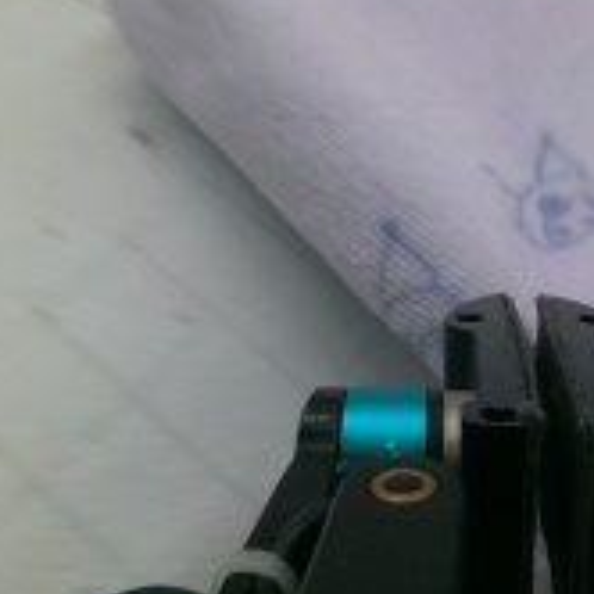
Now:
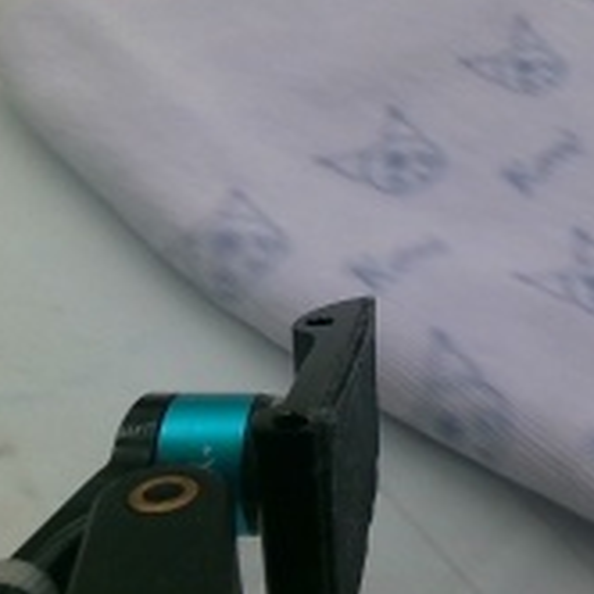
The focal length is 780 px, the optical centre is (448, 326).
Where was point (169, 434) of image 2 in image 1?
on the gripper
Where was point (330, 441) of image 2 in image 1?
on the gripper
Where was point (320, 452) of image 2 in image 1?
on the gripper
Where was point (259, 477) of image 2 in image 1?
on the gripper
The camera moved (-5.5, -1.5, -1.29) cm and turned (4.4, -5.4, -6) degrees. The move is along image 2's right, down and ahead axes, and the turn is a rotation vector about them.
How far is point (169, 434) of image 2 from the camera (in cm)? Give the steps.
In image 1: it moves with the camera, so can't triangulate
Depth: about 8.2 cm
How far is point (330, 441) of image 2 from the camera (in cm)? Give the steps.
In image 1: it moves with the camera, so can't triangulate
Depth: about 7.7 cm
